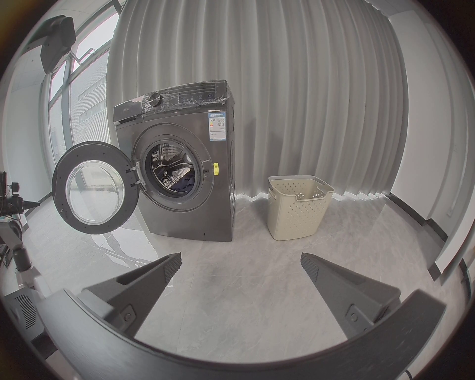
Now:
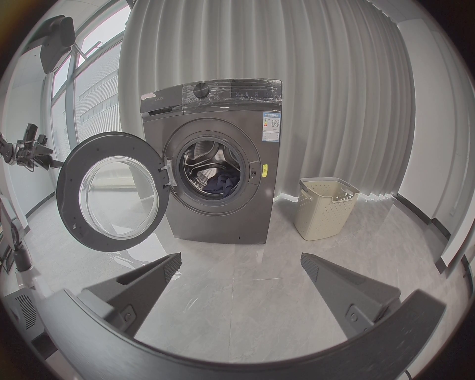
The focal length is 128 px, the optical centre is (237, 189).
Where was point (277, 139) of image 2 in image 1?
[224, 138]
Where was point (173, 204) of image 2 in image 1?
[144, 201]
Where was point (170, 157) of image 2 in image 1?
[138, 159]
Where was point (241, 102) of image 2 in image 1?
[188, 106]
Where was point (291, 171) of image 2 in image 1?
[269, 170]
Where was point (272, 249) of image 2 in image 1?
[238, 247]
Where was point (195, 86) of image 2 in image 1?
[150, 96]
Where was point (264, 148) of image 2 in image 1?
[213, 147]
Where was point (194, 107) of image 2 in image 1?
[151, 115]
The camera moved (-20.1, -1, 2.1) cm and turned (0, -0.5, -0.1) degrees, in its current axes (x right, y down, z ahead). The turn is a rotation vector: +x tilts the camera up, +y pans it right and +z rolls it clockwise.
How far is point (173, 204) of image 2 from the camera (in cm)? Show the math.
Same point in image 1: (144, 201)
Lens distortion: too large to triangulate
Depth: about 64.1 cm
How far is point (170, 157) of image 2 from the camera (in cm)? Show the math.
Same point in image 1: (138, 159)
Lens distortion: too large to triangulate
Depth: about 53.0 cm
